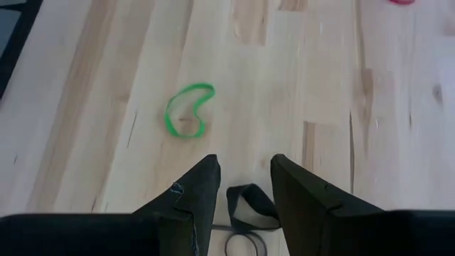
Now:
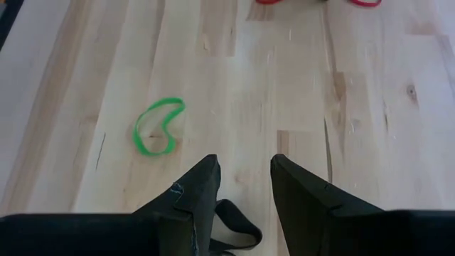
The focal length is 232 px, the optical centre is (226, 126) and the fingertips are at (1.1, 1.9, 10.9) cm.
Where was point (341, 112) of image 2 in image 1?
[367, 106]
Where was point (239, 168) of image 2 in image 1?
[265, 154]
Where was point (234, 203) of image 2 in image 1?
[260, 187]
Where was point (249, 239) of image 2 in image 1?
[272, 221]
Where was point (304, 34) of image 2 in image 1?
[335, 28]
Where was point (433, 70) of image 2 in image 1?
out of view
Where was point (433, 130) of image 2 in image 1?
out of view
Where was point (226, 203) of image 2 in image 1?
[253, 187]
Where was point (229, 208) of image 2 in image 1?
[255, 192]
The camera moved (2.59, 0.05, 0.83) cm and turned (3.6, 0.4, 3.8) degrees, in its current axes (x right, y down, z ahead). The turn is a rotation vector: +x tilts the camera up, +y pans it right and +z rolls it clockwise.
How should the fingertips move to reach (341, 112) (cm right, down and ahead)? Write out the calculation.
In image 1: (367, 106)
Lens distortion: small
Corrected for the turn = (367, 106) rotated by (-3.6, -0.4, -3.8) degrees = (363, 112)
Disparity in x = 363 - 341 = 22 px
Pixels from centre = 363 - 226 = 137 px
Depth = (focal length × move right - pixels from centre × move ahead) / disparity = (232 × 2.59 - 137 × 0.83) / 22 = (600.88 - 113.71) / 22 = 487.17 / 22 = 22.1 cm
Right of the camera ≈ 11.1 cm
Down from the camera ≈ -1.4 cm
Offset = (right, down, depth) - fingertips = (11.1, -1.4, 22.1) - (1.1, 1.9, 10.9) = (10.0, -3.3, 11.2) cm
Would the fingertips close on that exact spot? no
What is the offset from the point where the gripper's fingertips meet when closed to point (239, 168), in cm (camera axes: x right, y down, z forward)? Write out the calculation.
In image 1: (265, 154)
Lens distortion: small
Corrected for the turn = (265, 154) rotated by (-3.6, -0.4, -3.8) degrees = (266, 166)
Disparity in x = 266 - 239 = 27 px
Pixels from centre = 266 - 226 = 40 px
Depth = (focal length × move right - pixels from centre × move ahead) / disparity = (232 × 2.59 - 40 × 0.83) / 27 = (600.88 - 33.2) / 27 = 567.68 / 27 = 21.0 cm
Right of the camera = (x - centre x) × depth / focal length = (239 - 226) × 21.0 / 232 = 1.2 cm
Down from the camera = (y - centre y) × depth / focal length = (168 - 126) × 21.0 / 232 = 3.8 cm
Offset = (right, down, depth) - fingertips = (1.2, 3.8, 21.0) - (1.1, 1.9, 10.9) = (0.1, 1.9, 10.1) cm
Would the fingertips close on that exact spot? no
